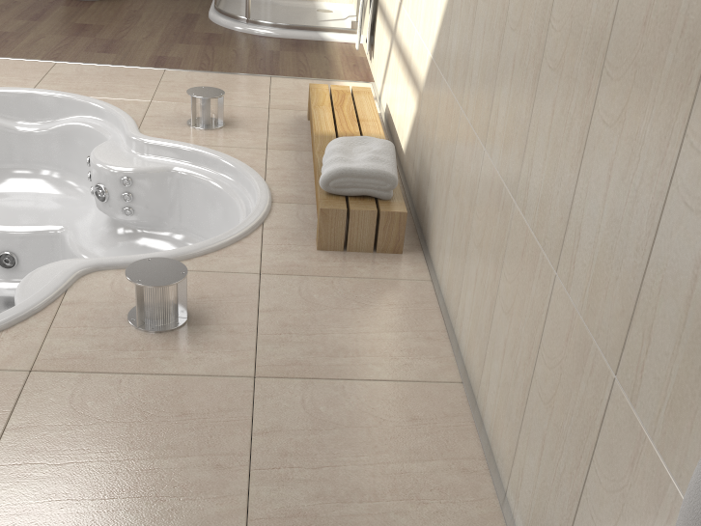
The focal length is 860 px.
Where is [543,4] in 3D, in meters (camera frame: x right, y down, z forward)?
(0.36, -0.48, 1.60)

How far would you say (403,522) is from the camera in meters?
1.60

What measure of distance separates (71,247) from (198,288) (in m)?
1.22

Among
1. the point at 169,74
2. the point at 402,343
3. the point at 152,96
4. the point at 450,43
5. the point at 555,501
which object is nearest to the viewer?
the point at 555,501

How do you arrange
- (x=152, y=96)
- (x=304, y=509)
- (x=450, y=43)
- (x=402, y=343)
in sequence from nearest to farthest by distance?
(x=304, y=509) → (x=402, y=343) → (x=450, y=43) → (x=152, y=96)

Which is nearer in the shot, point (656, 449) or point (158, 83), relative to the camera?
point (656, 449)

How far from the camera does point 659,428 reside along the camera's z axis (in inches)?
41.1

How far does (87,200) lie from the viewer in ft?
11.9

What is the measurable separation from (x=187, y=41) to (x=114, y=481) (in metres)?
3.41

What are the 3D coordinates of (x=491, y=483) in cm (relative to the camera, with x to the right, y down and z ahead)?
(29, 45, 171)

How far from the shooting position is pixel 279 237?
263cm

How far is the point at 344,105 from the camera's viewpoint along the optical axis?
3.40 metres

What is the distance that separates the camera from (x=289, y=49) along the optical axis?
15.3ft

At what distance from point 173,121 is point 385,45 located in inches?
40.9

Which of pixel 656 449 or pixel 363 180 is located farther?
pixel 363 180

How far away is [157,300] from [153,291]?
0.03 metres

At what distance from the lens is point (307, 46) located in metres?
4.76

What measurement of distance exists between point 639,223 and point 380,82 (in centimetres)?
298

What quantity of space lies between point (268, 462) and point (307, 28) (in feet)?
11.9

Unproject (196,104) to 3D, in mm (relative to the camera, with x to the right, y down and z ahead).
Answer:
(-608, -624, 3418)

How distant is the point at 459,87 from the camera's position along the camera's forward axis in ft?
7.54

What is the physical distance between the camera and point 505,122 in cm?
182
